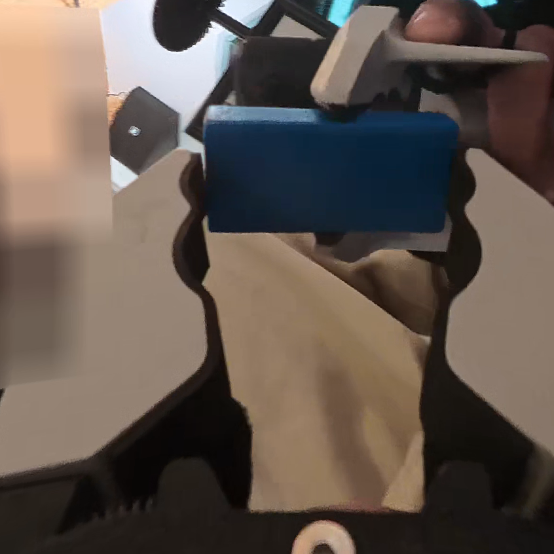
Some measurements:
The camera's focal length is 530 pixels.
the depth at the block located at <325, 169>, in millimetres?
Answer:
It's 123 mm away.
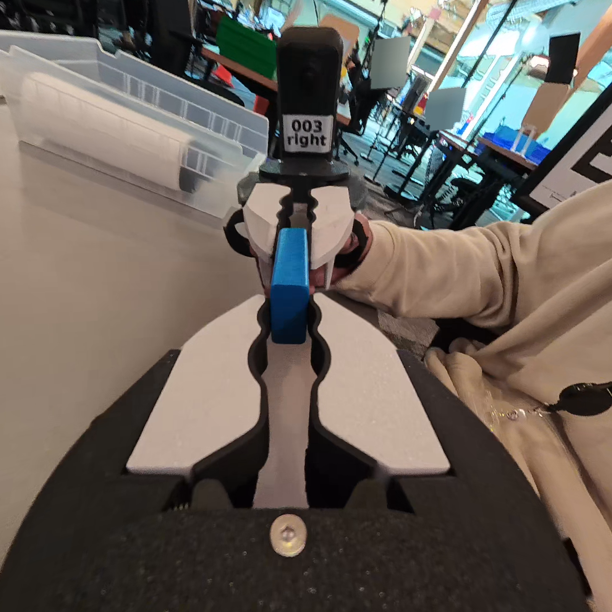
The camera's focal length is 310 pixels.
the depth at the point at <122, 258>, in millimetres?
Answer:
It's 298 mm away.
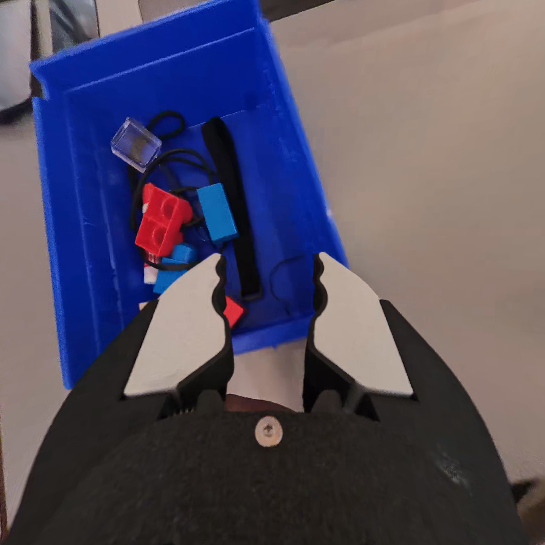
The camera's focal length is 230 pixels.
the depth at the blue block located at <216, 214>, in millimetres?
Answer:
It's 245 mm away.
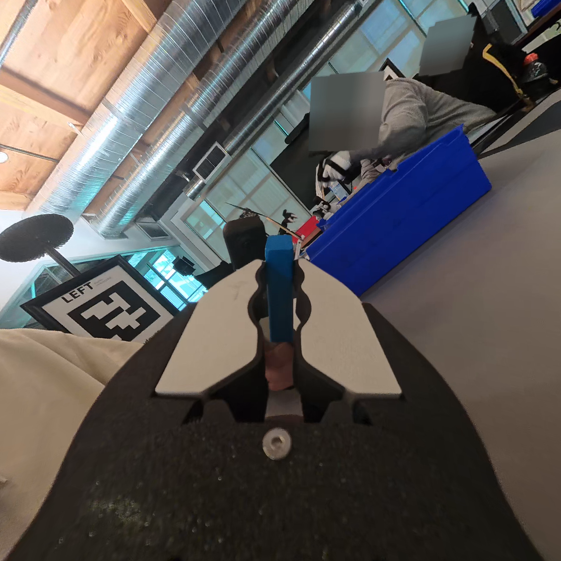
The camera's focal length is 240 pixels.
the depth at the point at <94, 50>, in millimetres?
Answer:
It's 2295 mm away.
